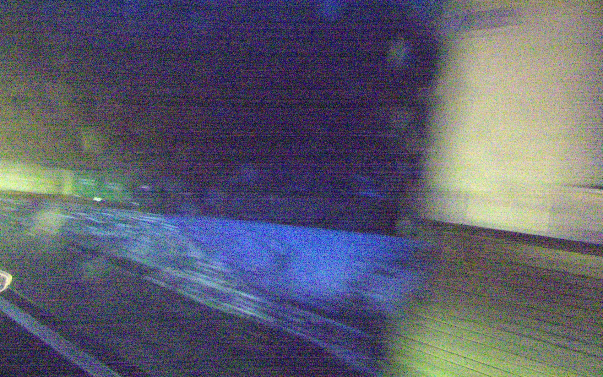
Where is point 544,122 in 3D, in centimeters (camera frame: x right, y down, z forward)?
(237, -70, 304)

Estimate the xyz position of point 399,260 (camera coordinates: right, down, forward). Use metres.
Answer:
(2.41, 1.52, 7.76)

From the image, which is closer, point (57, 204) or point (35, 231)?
point (35, 231)

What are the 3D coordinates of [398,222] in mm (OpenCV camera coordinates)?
(4135, 1073, 13375)

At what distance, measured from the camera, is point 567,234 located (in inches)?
114

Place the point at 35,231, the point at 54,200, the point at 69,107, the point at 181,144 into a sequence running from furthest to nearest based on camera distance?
the point at 69,107
the point at 181,144
the point at 54,200
the point at 35,231

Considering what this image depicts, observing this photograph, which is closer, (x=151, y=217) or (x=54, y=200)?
(x=151, y=217)

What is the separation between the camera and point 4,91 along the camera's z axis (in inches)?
607

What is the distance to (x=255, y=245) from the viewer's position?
25.9 feet

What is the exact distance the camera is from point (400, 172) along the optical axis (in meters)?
13.5

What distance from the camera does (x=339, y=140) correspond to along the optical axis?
664 inches

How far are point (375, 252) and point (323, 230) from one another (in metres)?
3.88

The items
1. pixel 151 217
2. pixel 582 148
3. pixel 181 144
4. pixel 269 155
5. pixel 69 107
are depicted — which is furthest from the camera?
pixel 69 107

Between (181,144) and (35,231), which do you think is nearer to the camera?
(35,231)

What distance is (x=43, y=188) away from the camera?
13502mm

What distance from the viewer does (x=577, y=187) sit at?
9.54 feet

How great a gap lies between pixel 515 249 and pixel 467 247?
28 cm

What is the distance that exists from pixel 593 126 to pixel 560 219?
942 millimetres

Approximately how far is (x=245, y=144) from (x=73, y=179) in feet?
25.8

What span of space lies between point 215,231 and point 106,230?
277cm

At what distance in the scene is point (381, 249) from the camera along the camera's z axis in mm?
8977

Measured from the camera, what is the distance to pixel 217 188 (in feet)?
46.3

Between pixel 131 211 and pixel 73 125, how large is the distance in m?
8.51
